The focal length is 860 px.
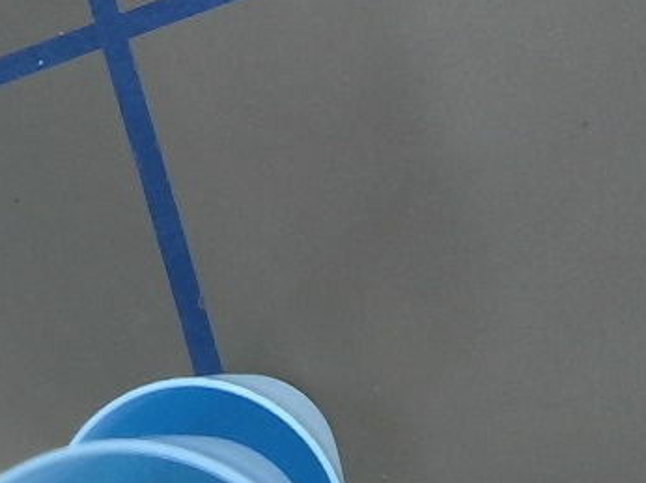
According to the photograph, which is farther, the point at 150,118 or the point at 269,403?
the point at 150,118

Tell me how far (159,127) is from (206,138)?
0.018m

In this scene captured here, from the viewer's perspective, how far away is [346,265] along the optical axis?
0.961ft

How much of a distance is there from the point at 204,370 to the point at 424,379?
74 millimetres

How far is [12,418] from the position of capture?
30.5 cm

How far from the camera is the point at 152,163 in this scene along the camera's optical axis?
0.300 meters

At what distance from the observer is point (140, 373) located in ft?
0.984

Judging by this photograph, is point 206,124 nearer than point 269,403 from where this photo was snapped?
No

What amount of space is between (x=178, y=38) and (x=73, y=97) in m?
0.044

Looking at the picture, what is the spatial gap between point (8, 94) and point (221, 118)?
3.17 inches

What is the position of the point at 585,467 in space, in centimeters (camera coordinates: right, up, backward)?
(8.3, -7.1, -28.5)

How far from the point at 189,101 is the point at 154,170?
0.027 metres

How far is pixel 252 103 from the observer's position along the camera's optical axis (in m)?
0.296

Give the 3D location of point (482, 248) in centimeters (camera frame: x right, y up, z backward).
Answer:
(5.2, -0.2, -28.8)

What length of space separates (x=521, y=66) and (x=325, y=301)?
0.335 feet

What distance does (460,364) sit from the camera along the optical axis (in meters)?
0.289

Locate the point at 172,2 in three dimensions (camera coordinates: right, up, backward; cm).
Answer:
(-5.3, 8.5, -29.9)

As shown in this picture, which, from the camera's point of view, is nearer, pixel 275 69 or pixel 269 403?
pixel 269 403

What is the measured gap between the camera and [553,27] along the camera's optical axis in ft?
0.938

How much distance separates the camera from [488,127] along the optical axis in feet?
0.945

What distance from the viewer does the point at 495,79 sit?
0.944 ft
